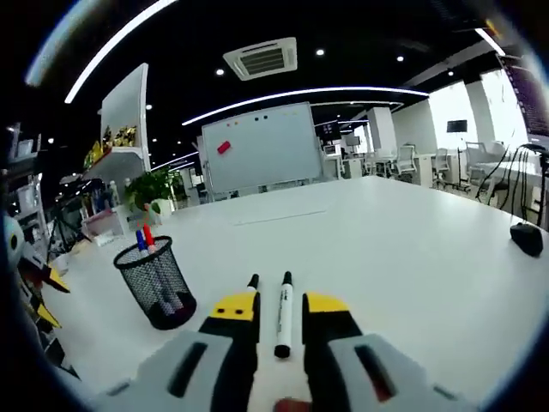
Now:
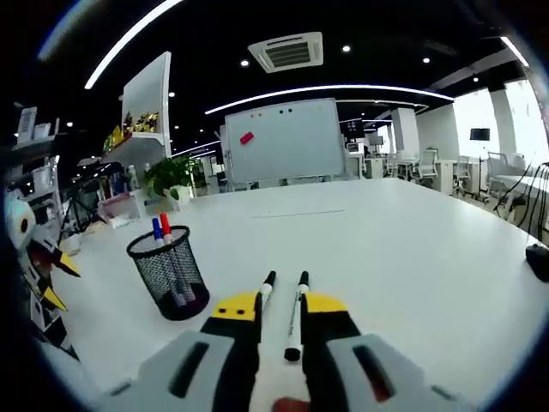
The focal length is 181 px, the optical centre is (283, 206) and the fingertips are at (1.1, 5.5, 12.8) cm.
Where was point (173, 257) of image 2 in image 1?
[158, 266]
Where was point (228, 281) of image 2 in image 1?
[213, 288]
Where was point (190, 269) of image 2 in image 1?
[176, 277]
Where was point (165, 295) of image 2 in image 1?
[153, 305]
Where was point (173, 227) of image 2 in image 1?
[156, 238]
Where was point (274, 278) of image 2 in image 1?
[257, 281]
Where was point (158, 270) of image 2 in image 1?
[144, 280]
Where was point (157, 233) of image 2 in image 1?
[141, 244]
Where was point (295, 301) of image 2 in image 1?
[280, 301]
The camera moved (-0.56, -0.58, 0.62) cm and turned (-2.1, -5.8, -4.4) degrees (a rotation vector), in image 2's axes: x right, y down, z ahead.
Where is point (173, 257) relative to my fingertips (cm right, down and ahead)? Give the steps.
In image 1: (158, 266)
Lens distortion: too large to triangulate
Depth by eye: about 15.8 cm
Right of the camera: about -11.5 cm
Down from the camera: about 5.3 cm
From the fingertips = (right, down, depth) - fingertips = (-11.5, 5.3, 15.8) - (1.1, 5.5, 12.8) = (-12.6, -0.2, 3.0) cm
If I closed now, would that point be between the fingertips? no
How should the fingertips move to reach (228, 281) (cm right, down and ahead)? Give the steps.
In image 1: (213, 288)
Lens distortion: too large to triangulate
Depth by eye: about 24.1 cm
Right of the camera: about -8.2 cm
Down from the camera: about 11.1 cm
From the fingertips = (right, down, depth) - fingertips = (-8.2, 11.1, 24.1) - (1.1, 5.5, 12.8) = (-9.3, 5.6, 11.3) cm
If I closed now, would that point be between the fingertips? no
